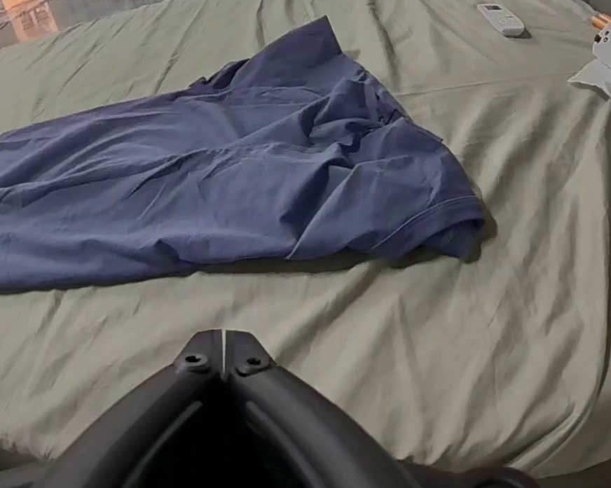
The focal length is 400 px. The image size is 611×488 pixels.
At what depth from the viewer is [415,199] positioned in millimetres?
290

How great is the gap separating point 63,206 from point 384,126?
1.059 ft

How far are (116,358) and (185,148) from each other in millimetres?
236

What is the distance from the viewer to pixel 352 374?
0.238 m

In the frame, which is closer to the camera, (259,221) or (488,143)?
(259,221)

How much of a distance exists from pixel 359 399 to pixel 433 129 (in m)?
0.281

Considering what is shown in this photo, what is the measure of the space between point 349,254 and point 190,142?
0.221m

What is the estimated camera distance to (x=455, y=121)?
1.303ft

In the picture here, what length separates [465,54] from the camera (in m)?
0.499

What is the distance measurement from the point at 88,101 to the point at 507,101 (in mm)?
593

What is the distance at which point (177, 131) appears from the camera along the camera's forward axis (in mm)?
419

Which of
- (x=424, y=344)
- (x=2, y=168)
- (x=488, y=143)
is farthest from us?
(x=2, y=168)

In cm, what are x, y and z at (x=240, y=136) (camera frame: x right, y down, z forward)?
(-6.7, -11.2, 40.0)

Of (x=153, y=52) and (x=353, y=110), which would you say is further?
(x=153, y=52)

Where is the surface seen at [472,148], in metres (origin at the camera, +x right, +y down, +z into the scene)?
(0.166, -0.086, 0.365)

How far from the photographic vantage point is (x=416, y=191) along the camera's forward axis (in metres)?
0.294

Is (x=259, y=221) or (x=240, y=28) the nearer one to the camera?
(x=259, y=221)

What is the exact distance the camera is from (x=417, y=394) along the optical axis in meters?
0.227

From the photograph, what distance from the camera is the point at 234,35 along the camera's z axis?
63.8cm

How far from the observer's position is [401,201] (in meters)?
0.290

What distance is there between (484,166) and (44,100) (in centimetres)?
68.0

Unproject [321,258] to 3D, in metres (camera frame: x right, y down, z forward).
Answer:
(0.012, 0.011, 0.297)

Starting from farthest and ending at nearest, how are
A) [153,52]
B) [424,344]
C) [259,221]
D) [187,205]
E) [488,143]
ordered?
[153,52] → [488,143] → [187,205] → [259,221] → [424,344]
